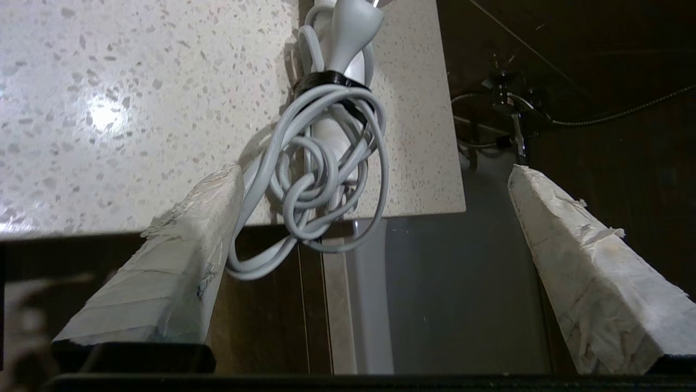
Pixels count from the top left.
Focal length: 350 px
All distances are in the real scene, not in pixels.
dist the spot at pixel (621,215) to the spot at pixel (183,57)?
97.4cm
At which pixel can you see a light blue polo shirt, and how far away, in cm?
This image doesn't seem to have a light blue polo shirt in it.
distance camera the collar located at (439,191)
The camera can't see the collar from here.
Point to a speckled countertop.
(135,109)
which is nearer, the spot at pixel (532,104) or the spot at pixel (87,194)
the spot at pixel (87,194)
